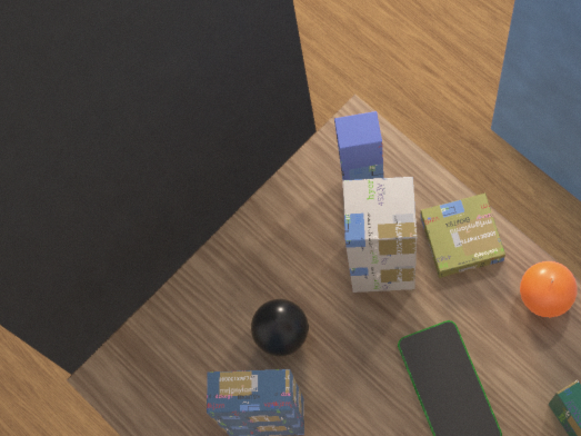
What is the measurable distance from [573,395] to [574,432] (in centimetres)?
4.8

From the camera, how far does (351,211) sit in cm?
113.3

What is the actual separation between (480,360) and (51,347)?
1.934ft

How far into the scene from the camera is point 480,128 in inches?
84.46

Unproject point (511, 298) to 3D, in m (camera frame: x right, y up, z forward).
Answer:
(0.260, -0.095, 1.287)

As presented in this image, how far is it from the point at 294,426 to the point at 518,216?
100.6cm

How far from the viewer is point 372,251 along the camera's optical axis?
116.0 cm

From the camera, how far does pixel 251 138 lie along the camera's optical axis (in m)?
1.532

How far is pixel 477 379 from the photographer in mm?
1252

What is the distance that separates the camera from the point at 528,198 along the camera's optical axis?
2088 mm

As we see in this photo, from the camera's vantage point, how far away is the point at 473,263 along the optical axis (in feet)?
4.196

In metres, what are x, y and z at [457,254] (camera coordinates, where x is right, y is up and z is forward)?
(0.195, -0.042, 1.284)

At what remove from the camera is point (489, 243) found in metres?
1.285

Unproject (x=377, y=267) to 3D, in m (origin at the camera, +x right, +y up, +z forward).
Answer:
(0.096, -0.055, 1.214)

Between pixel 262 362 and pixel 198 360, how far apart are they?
77mm

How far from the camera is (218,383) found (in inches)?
43.89
